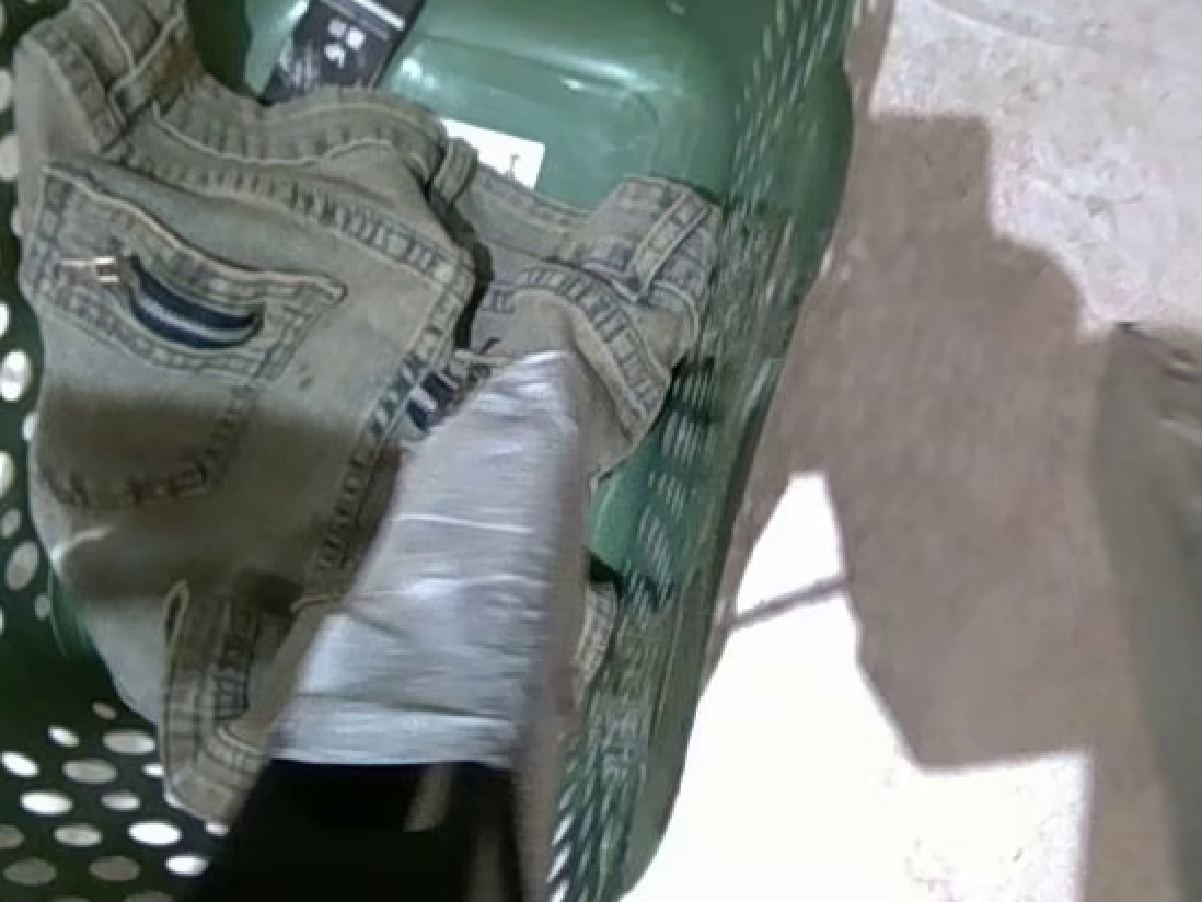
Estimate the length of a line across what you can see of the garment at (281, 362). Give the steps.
Real size: about 25.3 cm
Edges: (131, 702), (398, 99)
Apparent size = sqrt((398 - 131)^2 + (702 - 99)^2) = 659 px
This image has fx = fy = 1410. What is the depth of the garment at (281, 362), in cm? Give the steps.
Distance from the camera = focal length * real size / apparent size = 1410 * 25.3 / 659 = 54.1 cm
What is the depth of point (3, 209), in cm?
47.6
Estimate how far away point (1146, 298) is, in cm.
58.5
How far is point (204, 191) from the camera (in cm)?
48.6
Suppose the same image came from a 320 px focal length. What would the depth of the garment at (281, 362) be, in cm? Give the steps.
Distance from the camera = focal length * real size / apparent size = 320 * 25.3 / 659 = 12.3 cm
